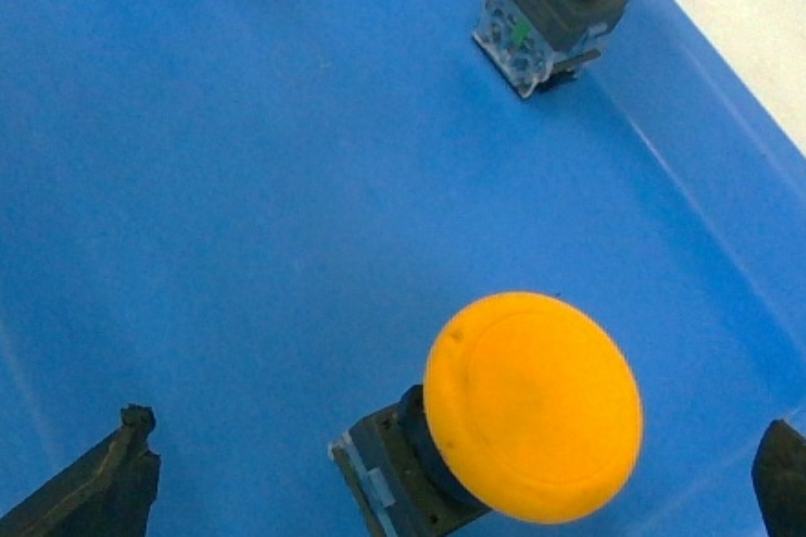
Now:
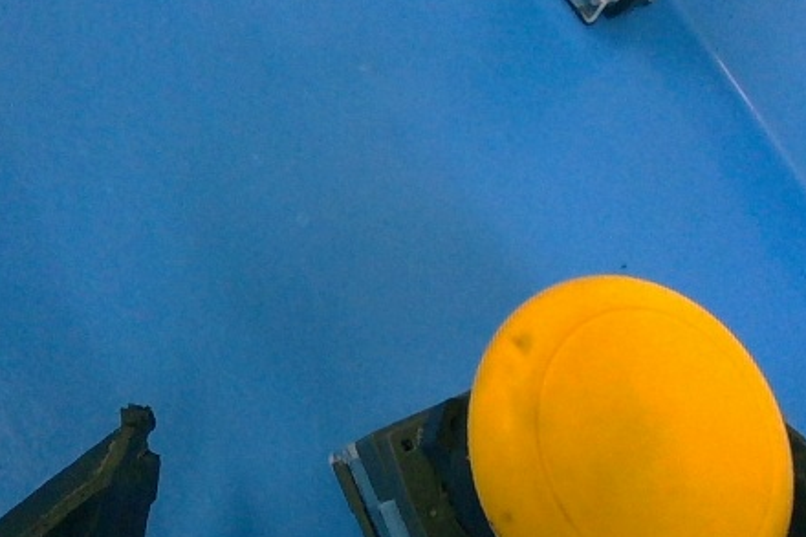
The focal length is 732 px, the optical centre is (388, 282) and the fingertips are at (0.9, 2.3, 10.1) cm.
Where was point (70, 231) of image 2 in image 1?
[118, 279]
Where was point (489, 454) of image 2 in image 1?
[436, 405]
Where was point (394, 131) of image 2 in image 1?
[368, 191]
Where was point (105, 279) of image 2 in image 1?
[147, 317]
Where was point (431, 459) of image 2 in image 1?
[403, 430]
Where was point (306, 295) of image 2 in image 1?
[304, 324]
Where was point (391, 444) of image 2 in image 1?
[375, 425]
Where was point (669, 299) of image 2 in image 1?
[555, 306]
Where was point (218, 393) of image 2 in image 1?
[239, 404]
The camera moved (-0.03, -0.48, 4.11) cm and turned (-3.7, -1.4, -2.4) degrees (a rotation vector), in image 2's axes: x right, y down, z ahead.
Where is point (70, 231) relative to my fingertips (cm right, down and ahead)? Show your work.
In image 1: (118, 279)
Lens distortion: small
With the camera's turn undone = (118, 279) rotated by (3.7, 1.4, 2.4) degrees = (139, 221)
Disparity in x = 139 - 70 = 69 px
Pixels from centre = 139 - 388 = -249 px
Depth = (focal length * move right - pixels from centre * move ahead) / disparity = (732 * (-0.03) - (-249) * 4.11) / 69 = (-21.96 - (-1023.39)) / 69 = 1001.43 / 69 = 14.5 cm
Right of the camera = (x - centre x) * depth / focal length = (70 - 388) * 14.5 / 732 = -6.3 cm
Down from the camera = (y - centre y) * depth / focal length = (231 - 282) * 14.5 / 732 = -1.0 cm
From the fingertips = (right, down, depth) - fingertips = (-6.3, -1.0, 14.5) - (0.9, 2.3, 10.1) = (-7.2, -3.3, 4.4) cm
If I closed now, would that point be between the fingertips? no
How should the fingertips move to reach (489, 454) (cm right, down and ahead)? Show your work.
In image 1: (436, 405)
Lens distortion: small
With the camera's turn undone = (436, 405) rotated by (3.7, 1.4, 2.4) degrees = (449, 359)
Disparity in y = 359 - 454 = -95 px
Pixels from centre = 359 - 282 = 77 px
Depth = (focal length * move down - pixels from centre * move ahead) / disparity = (732 * (-0.48) - 77 * 4.11) / (-95) = (-351.36 - 316.47) / (-95) = -667.83 / (-95) = 7.0 cm
Right of the camera = (x - centre x) * depth / focal length = (489 - 388) * 7.0 / 732 = 1.0 cm
Down from the camera = (y - centre y) * depth / focal length = (454 - 282) * 7.0 / 732 = 1.6 cm
From the fingertips = (right, down, depth) - fingertips = (1.0, 1.6, 7.0) - (0.9, 2.3, 10.1) = (0.1, -0.7, -3.1) cm
If I closed now, would that point be between the fingertips? no
